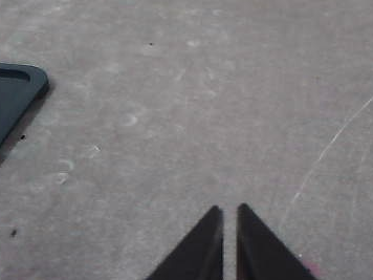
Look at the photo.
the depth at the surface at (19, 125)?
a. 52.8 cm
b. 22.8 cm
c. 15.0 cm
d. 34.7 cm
d
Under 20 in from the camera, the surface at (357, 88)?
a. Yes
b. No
a
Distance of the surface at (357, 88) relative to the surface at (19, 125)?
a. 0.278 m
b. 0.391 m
a
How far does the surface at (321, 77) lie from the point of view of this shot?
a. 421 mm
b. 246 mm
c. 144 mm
a
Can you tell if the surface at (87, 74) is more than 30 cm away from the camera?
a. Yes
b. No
a
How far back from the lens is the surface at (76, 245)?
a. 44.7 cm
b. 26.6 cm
b
